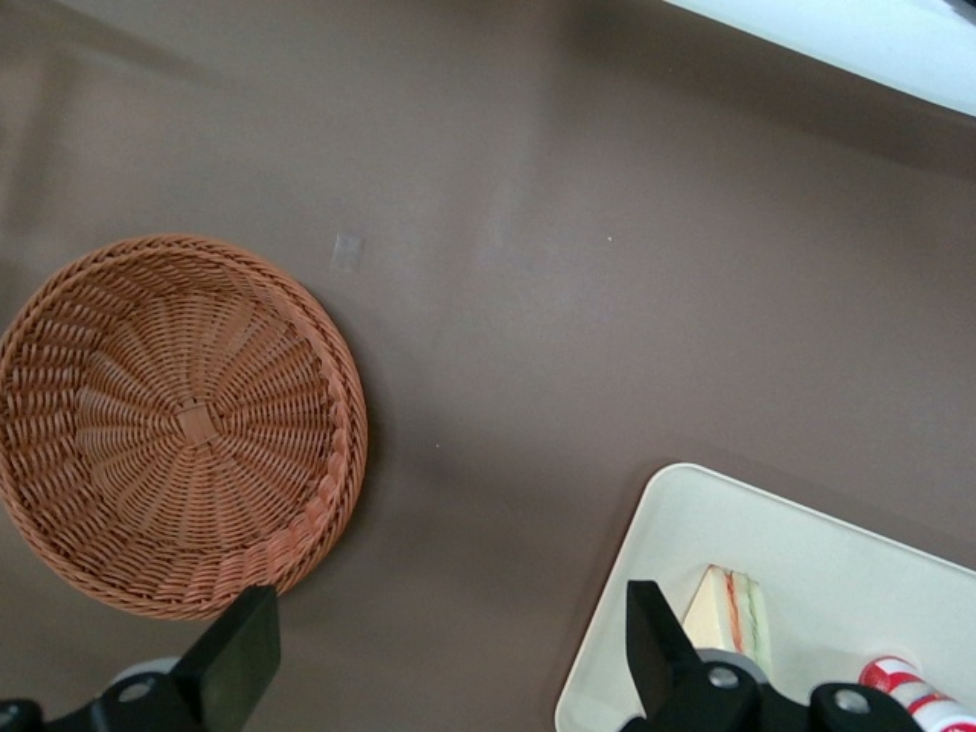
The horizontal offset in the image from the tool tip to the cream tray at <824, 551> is 290 millimetres to the right.
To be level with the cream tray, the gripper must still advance 305 millimetres.
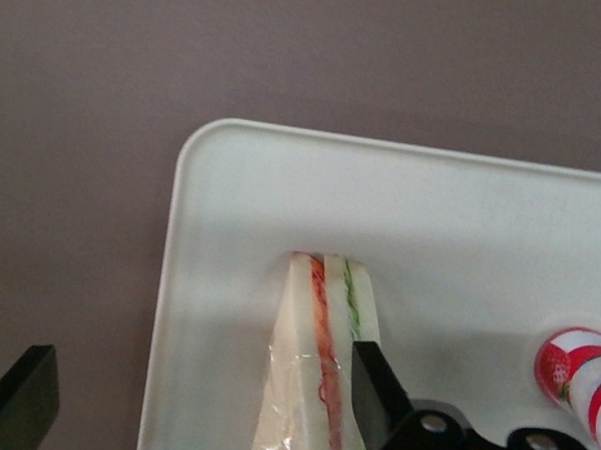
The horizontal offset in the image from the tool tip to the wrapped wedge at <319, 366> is 53 millimetres to the right.
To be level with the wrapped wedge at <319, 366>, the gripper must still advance 79 millimetres.
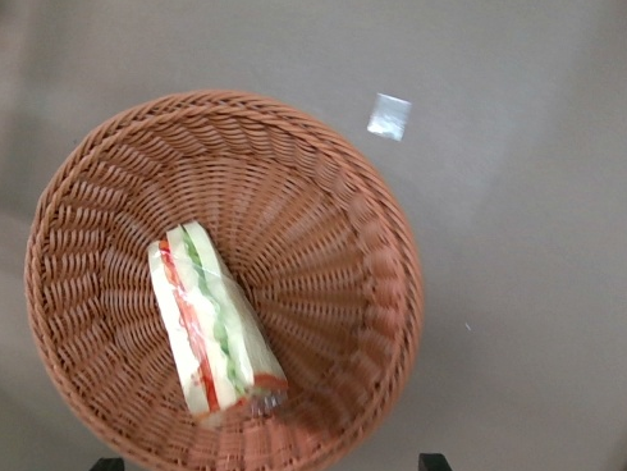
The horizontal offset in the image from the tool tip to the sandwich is 46 millimetres to the left.
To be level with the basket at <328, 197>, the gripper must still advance 237 millimetres.
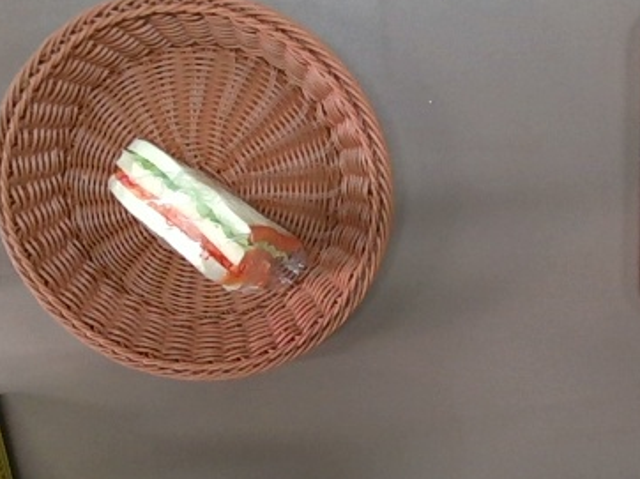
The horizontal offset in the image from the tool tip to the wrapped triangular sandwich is 86 millimetres to the left.
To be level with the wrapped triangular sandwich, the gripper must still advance 309 millimetres.
